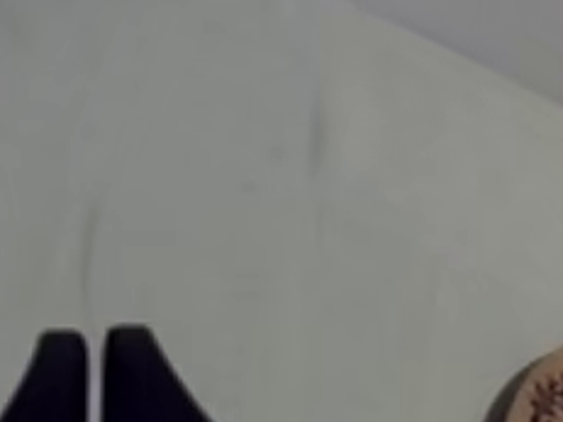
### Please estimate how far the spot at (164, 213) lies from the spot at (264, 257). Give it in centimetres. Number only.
5.2

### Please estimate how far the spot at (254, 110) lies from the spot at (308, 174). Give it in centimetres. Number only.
5.3

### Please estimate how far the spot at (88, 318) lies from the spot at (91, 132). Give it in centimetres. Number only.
11.9

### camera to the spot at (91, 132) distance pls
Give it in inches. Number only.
18.1

